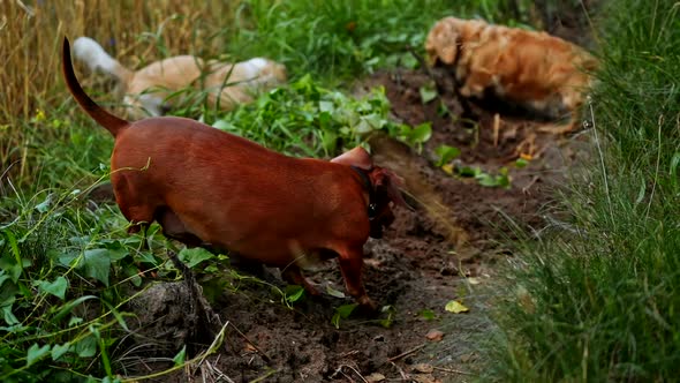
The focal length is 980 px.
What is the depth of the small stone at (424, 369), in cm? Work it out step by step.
Edges: (412, 366), (433, 369)
Physical size: about 8.1 cm
Apparent size = sqrt((433 - 412)^2 + (369 - 366)^2) = 21 px
Depth = focal length * physical size / apparent size = 980 * 8.1 / 21 = 378.0 cm
